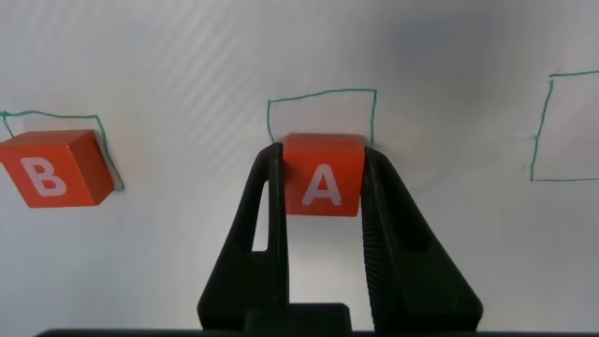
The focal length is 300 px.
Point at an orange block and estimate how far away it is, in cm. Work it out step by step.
Location: (52, 159)
Edge pixels: (55, 131), (58, 206)
Span in the image = √((58 − 55)² + (206 − 131)²) = 75 px
Actual span ≈ 3.1 cm
Depth = focal length × actual span / span in the image = 300 × 3.1 / 75 = 12.4 cm
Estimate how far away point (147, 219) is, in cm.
14.7
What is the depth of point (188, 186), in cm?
13.7
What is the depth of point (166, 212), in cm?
14.4
